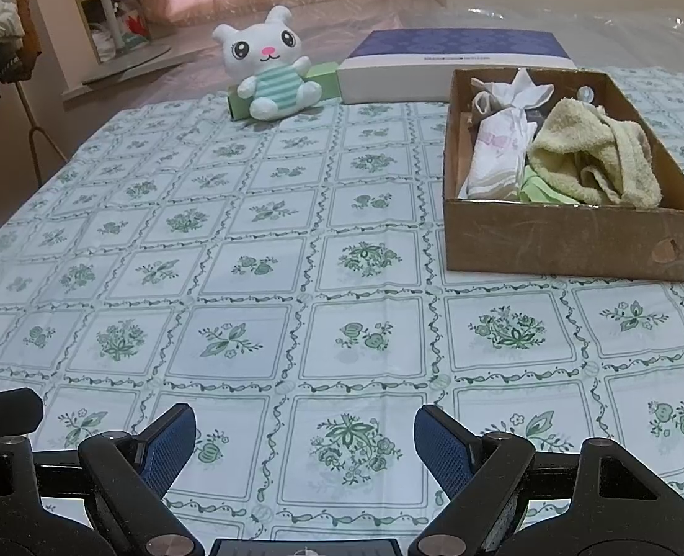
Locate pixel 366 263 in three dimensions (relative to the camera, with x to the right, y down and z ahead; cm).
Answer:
(2.1, -1.2, 38.4)

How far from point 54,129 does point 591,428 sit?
6.490 ft

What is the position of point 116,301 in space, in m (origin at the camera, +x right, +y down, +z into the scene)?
(-0.207, 0.020, 0.393)

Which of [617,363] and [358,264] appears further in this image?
[358,264]

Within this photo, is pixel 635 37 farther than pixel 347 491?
Yes

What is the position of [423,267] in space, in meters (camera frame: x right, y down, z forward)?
(0.065, -0.009, 0.371)

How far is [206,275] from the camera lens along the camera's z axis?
1.319ft

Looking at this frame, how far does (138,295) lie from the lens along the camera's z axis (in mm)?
395

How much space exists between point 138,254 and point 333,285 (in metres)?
0.220

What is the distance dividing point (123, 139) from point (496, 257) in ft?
2.217

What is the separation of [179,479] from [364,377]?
135 mm

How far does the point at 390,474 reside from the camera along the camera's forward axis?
24.2 centimetres

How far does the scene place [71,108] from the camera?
5.129 ft

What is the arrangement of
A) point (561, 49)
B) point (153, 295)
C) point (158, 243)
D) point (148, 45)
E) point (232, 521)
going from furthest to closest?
point (148, 45)
point (561, 49)
point (158, 243)
point (153, 295)
point (232, 521)

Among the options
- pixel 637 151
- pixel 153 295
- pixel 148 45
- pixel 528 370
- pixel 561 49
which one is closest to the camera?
pixel 528 370

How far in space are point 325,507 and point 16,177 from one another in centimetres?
170.8

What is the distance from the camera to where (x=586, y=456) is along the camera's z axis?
2.98 inches

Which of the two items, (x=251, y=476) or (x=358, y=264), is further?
(x=358, y=264)

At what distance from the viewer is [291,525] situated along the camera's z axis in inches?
8.91

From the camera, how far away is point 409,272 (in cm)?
36.9

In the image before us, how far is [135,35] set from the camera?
1.840m

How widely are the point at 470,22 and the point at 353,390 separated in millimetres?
1123

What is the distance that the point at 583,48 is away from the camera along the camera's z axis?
824mm
